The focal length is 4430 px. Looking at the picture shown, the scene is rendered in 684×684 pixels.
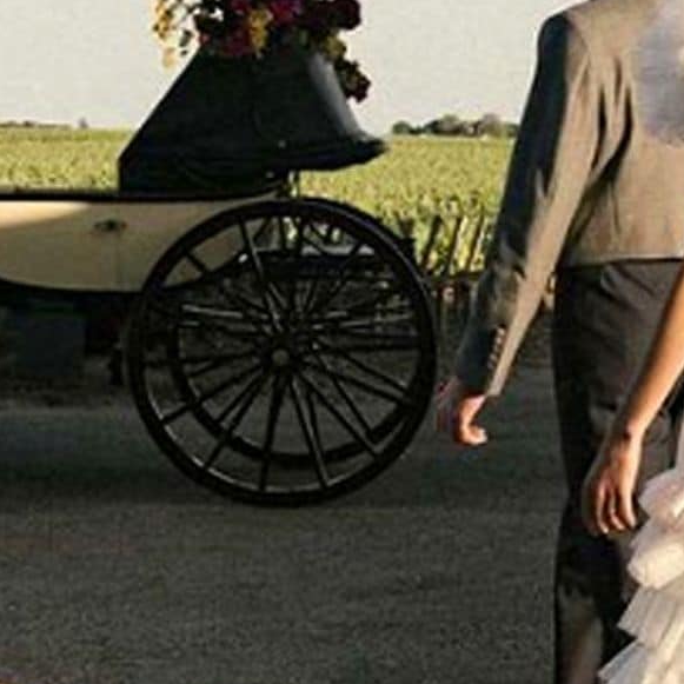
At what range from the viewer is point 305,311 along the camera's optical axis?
15.7 metres

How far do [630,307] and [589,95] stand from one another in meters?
0.53

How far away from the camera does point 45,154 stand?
46945mm

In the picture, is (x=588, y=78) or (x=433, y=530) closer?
(x=588, y=78)

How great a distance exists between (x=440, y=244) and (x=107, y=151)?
2097cm

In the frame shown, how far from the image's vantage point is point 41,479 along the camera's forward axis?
16657 millimetres

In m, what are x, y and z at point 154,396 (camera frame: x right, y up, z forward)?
(-0.87, -0.25, 20.52)

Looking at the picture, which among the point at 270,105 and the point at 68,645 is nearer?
the point at 68,645

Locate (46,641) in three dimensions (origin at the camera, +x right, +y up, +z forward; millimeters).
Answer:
(-816, -826, 12229)

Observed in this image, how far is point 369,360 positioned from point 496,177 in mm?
29251

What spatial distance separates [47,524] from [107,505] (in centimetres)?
60

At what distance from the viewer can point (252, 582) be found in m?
13.5

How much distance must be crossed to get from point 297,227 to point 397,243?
1.31ft

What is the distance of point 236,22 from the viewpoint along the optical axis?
16.0m

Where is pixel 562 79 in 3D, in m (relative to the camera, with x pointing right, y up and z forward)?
(0.42, 0.50, 8.49)

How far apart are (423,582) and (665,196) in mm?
4869

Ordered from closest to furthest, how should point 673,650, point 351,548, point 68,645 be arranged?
point 673,650
point 68,645
point 351,548

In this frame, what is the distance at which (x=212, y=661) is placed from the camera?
11.8m

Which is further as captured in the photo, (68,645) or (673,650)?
(68,645)

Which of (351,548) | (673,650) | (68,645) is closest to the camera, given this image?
(673,650)

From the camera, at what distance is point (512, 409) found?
66.3ft

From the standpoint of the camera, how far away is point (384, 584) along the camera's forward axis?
530 inches

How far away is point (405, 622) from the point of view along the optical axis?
12.6m
